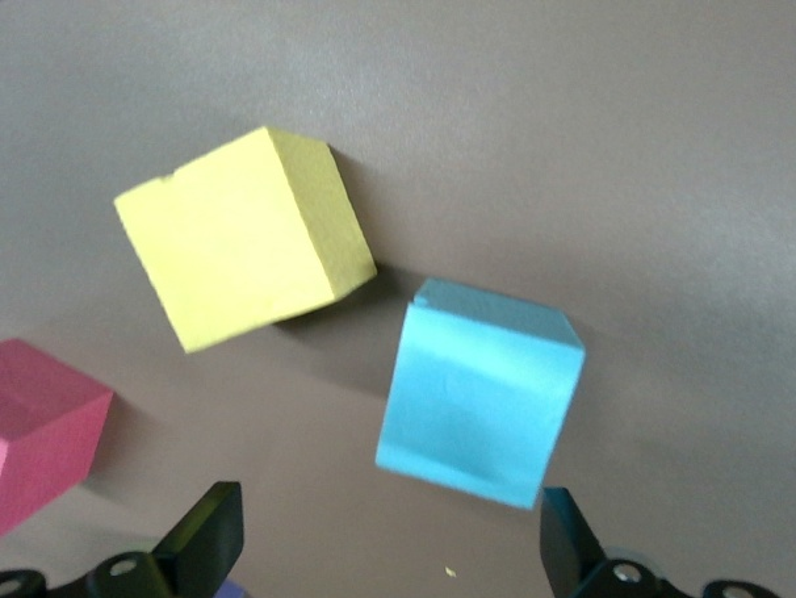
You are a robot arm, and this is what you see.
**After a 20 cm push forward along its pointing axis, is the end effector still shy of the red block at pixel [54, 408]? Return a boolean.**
false

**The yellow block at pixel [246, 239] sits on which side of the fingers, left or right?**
left

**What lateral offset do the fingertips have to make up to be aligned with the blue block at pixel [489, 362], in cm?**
Approximately 3.2 cm right.

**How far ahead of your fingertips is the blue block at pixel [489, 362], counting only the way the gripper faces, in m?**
0.008 m or so.

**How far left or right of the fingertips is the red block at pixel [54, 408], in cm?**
Looks like 16.1 cm left.

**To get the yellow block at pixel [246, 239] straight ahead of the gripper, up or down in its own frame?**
The gripper should go up.

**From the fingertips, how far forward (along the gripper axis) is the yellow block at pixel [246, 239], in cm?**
I'd say 1.4 cm.

